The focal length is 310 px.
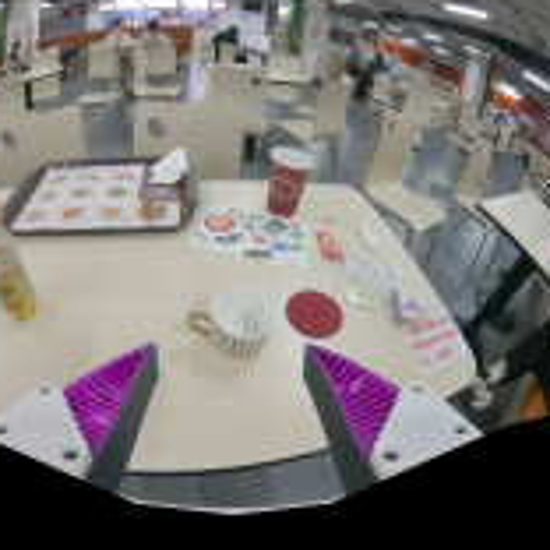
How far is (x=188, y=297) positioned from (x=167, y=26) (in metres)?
7.061

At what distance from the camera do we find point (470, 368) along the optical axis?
432 mm

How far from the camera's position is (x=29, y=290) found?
1.059 feet

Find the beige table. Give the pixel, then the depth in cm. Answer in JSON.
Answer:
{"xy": [51, 354], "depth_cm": 31.4}

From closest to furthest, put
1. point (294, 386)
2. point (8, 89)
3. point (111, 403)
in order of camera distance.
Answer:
1. point (111, 403)
2. point (294, 386)
3. point (8, 89)

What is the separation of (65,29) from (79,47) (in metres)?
1.164

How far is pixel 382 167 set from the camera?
1485 millimetres

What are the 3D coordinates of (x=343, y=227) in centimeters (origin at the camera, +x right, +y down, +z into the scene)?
(15.0, -9.9, 64.9)

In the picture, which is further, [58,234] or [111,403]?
[58,234]

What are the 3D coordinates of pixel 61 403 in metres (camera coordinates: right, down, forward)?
(-0.067, 0.046, 0.076)

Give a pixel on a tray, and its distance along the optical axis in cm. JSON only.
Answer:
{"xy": [96, 195], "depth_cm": 55.6}

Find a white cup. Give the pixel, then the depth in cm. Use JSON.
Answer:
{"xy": [241, 322], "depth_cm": 41.9}

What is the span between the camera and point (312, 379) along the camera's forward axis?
0.137 meters

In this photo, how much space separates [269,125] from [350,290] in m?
1.922

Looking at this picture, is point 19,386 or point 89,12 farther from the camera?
point 89,12

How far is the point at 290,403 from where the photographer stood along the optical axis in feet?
1.171

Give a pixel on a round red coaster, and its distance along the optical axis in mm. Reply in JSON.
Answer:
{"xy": [315, 312], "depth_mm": 469}

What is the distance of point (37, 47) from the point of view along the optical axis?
3.570 m

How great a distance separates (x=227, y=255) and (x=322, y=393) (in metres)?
0.418

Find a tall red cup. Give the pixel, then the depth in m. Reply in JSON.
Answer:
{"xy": [287, 181], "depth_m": 0.569}

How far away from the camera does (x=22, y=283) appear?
0.303m

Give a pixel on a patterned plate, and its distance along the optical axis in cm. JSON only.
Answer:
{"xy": [248, 237], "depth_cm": 56.3}

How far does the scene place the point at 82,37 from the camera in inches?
155.20
